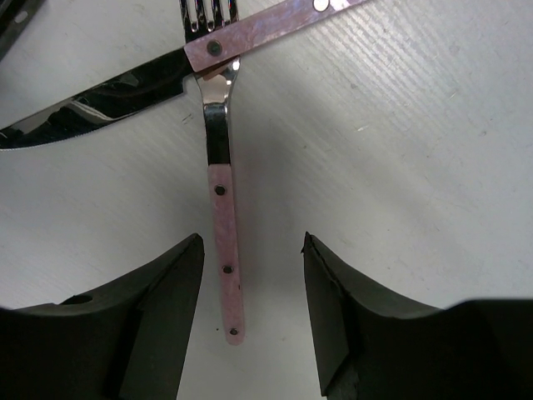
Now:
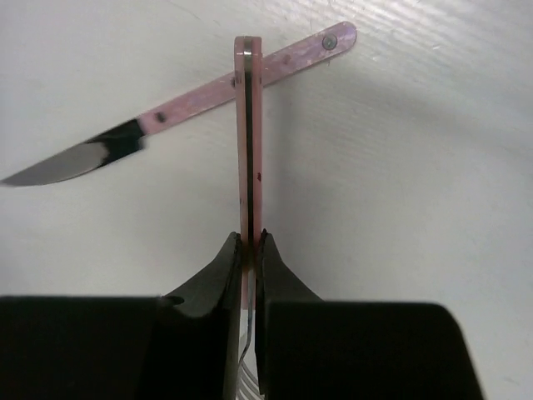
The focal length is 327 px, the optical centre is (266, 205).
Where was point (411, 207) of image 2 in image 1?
[480, 286]
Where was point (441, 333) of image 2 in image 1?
on the gripper
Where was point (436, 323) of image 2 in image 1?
on the gripper
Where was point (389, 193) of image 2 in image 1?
[469, 268]
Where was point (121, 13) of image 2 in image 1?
out of view
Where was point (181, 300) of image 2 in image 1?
on the gripper
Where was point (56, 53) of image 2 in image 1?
out of view
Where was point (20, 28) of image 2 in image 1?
out of view
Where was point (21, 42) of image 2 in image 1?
out of view
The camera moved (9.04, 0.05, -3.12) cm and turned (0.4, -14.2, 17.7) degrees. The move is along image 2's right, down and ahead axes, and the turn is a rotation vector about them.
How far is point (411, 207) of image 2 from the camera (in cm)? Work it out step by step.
Same point in image 1: (480, 286)
Lens distortion: small
Without the rotation = (480, 286) rotated by (-0.4, 14.2, -17.7) degrees = (642, 208)
Parallax in x = 642 - 411 = 231 px
Pixels from centre = 642 - 266 = 376 px
Depth = (focal length * move right - pixels from centre * move ahead) / parallax = (327 * 9.04 - 376 * (-3.12)) / 231 = (2956.08 - (-1173.12)) / 231 = 4129.2 / 231 = 17.9 cm
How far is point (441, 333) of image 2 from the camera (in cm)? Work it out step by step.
Same point in image 1: it moves with the camera, so can't triangulate
Depth ~ 3.2 cm
